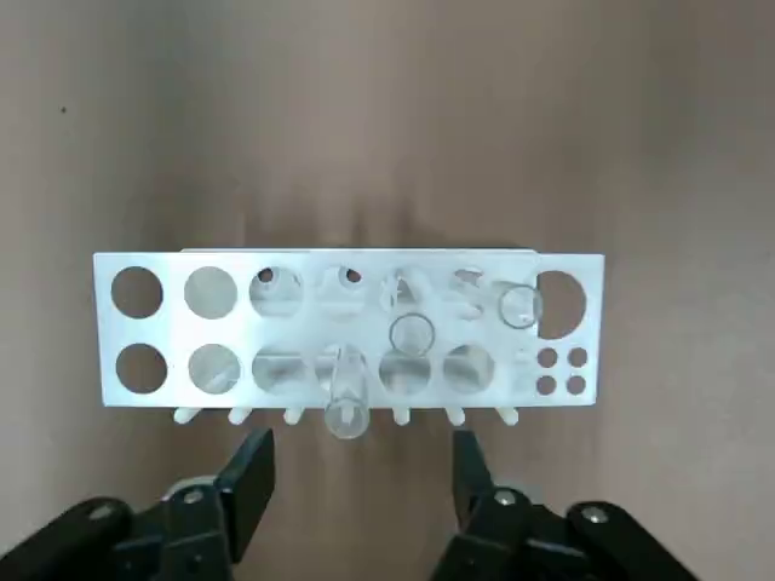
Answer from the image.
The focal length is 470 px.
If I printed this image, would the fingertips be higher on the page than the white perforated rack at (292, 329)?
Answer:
No.
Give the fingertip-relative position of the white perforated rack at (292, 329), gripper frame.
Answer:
I'd say 35 mm to the left, 30 mm up and 52 mm forward.
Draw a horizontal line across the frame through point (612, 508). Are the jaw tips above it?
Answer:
Yes.
